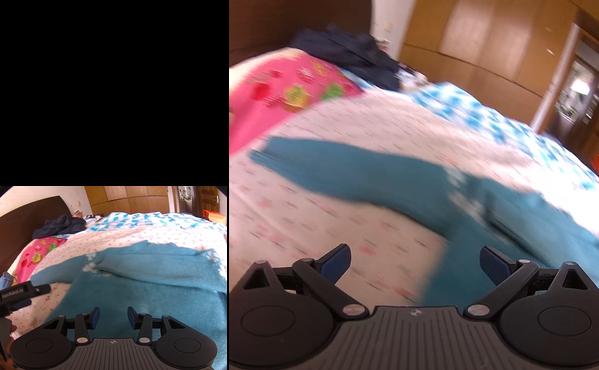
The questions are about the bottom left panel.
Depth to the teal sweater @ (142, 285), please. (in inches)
8.9 in.
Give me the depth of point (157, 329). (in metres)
0.137 m.
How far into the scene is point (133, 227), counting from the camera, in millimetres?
577 mm.
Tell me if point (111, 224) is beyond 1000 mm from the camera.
No.
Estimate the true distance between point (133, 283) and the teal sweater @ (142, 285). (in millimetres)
21 mm.
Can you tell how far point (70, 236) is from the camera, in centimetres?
67.9 cm.
